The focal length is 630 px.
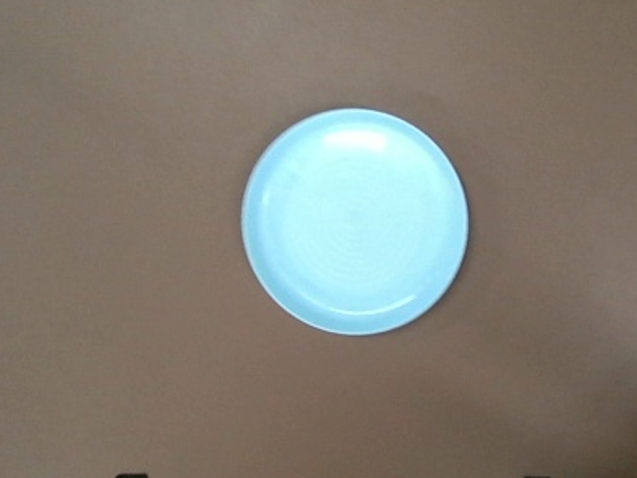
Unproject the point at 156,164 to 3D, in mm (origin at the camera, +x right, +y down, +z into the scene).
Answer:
(-140, -64, 566)

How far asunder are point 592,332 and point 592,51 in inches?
9.15

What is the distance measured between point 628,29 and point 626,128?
0.08 meters

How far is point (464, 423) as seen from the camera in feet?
1.75

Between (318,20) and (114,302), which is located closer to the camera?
(318,20)

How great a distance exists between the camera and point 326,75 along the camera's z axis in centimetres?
53.6

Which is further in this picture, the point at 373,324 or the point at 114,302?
the point at 114,302

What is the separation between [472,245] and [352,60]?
184 mm

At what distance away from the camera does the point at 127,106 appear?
0.57 m

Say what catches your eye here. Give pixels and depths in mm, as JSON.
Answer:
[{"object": "blue plate", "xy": [354, 221], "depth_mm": 536}]

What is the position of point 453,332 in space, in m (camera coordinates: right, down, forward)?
(0.116, 0.081, 0.532)

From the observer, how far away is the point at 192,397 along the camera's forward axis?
0.58m

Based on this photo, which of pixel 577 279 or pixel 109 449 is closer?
pixel 577 279

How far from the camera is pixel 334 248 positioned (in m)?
0.54

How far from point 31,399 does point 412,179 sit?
40.7cm

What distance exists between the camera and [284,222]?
21.49 inches

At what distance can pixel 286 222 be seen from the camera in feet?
1.79

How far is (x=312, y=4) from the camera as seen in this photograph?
53.4 centimetres
